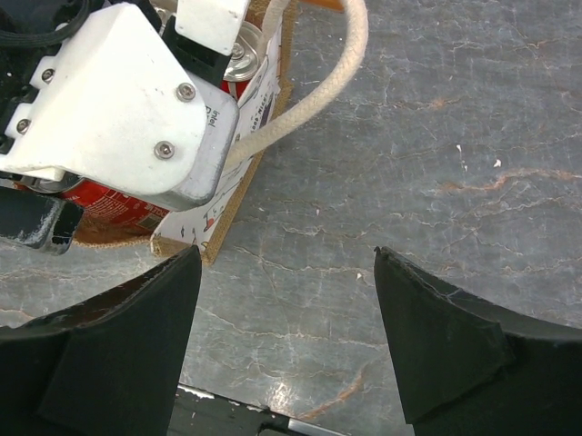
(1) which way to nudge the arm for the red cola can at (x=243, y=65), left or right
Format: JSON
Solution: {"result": "left"}
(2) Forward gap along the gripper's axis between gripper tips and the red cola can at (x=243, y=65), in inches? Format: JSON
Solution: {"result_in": 7.2}
